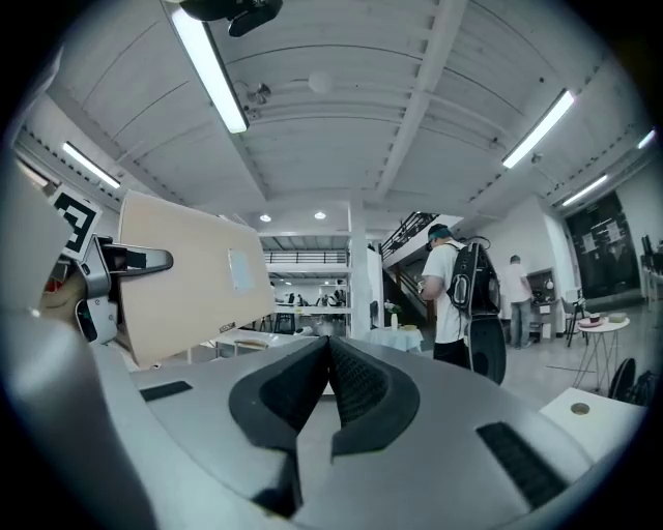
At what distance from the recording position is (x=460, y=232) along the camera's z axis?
370.1cm

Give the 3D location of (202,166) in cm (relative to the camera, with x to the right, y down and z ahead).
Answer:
(-201.3, -149.1, 181.6)

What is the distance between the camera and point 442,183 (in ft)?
7.310

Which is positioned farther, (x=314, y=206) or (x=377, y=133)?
(x=314, y=206)

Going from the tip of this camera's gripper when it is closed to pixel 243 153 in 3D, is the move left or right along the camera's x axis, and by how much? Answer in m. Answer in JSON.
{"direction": "left", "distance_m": 1.141}

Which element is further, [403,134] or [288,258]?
[288,258]

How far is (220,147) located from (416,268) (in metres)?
6.091

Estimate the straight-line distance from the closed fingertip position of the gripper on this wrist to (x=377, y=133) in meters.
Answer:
2.242

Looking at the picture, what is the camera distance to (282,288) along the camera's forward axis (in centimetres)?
501.3

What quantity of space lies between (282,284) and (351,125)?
4666mm

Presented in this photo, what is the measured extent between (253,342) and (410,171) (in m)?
3.167

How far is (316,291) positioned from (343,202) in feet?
10.497

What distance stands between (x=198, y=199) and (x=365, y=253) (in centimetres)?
352.6

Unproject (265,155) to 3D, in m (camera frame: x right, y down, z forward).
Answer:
(-0.915, -1.486, 1.872)

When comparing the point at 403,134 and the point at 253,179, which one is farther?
the point at 253,179

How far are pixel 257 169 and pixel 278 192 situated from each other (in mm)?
627

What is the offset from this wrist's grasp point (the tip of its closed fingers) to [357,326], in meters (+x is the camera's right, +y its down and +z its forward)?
(0.367, 0.811, 1.822)

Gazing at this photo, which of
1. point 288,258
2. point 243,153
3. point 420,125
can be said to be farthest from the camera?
point 288,258

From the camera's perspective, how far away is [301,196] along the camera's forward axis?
2.629 m

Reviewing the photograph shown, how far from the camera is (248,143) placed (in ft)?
5.333

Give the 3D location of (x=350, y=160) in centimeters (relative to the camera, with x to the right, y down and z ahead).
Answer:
(29.3, -144.0, 201.8)

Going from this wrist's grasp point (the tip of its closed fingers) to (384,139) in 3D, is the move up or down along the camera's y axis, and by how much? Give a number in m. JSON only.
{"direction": "up", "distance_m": 1.589}

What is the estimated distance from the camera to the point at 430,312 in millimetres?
4370

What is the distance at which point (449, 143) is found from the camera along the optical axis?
1471 mm

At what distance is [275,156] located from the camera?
1.910 metres

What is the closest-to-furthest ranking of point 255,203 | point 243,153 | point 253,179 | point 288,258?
point 243,153 < point 253,179 < point 255,203 < point 288,258

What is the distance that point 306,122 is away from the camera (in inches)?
56.61
